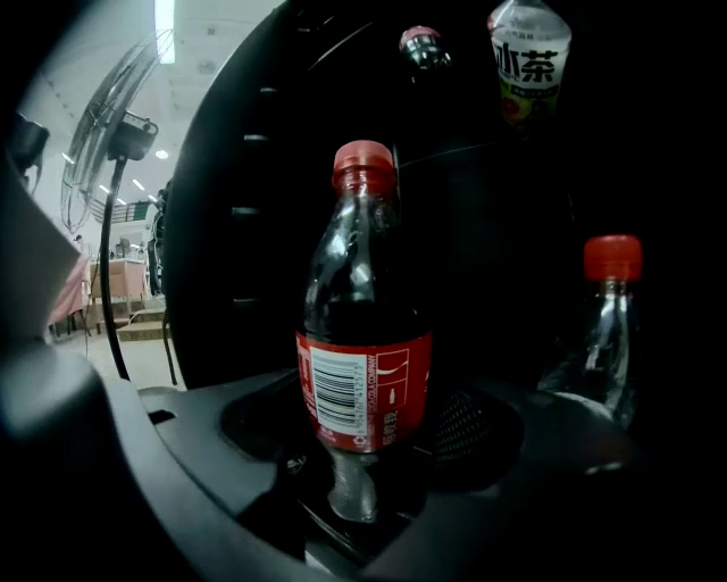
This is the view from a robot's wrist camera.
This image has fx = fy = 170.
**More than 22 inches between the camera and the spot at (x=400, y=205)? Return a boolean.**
false

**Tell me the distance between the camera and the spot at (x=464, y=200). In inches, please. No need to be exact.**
9 inches

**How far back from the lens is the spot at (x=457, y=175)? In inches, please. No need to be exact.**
9 inches

